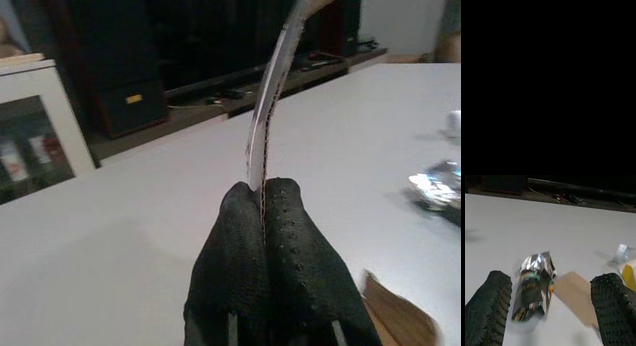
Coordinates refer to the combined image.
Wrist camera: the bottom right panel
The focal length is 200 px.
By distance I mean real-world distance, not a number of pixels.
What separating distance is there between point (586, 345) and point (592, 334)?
1.9cm

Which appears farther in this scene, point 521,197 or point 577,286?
point 521,197

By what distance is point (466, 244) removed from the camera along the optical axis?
0.342 metres

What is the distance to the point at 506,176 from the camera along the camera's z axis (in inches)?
39.62

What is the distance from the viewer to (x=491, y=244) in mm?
361

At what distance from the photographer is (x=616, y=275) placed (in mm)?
92

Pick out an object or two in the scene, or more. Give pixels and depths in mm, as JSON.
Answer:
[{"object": "foil wrapper", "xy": [533, 286], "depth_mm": 233}]

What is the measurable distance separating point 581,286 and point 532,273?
0.249 feet

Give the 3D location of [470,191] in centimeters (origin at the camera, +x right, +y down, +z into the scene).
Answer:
(-40.8, -35.4, 98.3)

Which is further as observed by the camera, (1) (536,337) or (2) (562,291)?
(2) (562,291)

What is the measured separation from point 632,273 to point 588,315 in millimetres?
118

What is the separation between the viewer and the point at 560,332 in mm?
222

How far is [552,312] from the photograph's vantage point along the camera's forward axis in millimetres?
247

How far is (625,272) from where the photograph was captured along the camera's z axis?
0.348 meters

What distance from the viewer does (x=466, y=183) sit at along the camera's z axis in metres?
0.958

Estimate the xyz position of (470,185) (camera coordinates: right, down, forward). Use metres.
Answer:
(-0.424, -0.395, 1.021)

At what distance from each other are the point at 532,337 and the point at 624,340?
6.03 inches

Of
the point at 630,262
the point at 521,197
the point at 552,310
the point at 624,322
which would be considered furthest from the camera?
the point at 521,197
